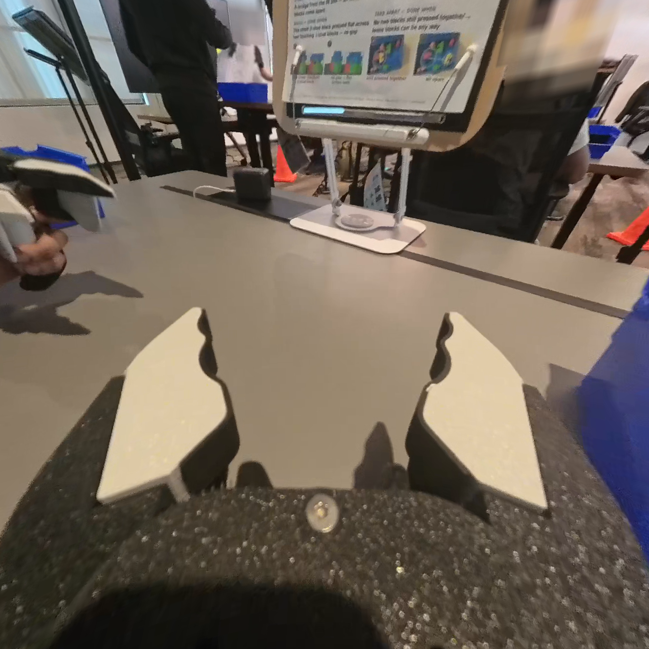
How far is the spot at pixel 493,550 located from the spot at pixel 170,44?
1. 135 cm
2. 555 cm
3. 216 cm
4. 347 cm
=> 3.
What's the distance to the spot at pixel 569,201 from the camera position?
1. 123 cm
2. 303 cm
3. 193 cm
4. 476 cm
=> 2.
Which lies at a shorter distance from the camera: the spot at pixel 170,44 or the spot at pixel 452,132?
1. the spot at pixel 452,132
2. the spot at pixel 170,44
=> 1.
